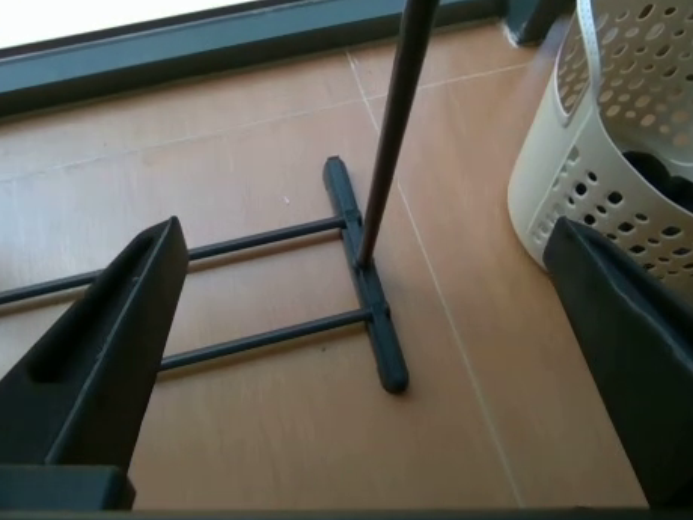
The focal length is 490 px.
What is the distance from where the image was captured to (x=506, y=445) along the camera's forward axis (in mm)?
719

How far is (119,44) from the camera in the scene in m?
0.869

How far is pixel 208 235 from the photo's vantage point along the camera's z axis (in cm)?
78.9

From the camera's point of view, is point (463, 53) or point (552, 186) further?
point (463, 53)

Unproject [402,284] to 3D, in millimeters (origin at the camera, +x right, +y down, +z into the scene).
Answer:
(89, 38, 779)

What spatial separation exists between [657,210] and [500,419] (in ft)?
1.194

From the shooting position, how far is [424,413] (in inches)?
28.52

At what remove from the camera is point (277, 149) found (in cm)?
83.8

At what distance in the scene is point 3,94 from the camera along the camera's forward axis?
82.6 centimetres

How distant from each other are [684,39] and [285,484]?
32.58 inches

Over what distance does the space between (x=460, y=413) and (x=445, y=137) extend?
1.540 ft

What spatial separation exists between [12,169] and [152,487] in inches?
22.48

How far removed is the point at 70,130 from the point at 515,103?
2.616ft

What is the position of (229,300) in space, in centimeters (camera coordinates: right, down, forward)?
(-18.2, 6.3, 75.8)

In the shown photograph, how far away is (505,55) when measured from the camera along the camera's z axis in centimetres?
93.2

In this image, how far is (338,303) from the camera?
76.6cm

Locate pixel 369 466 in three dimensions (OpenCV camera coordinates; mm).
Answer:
(33, 297, 704)

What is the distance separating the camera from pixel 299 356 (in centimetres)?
73.7

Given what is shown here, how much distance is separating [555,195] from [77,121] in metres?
0.788
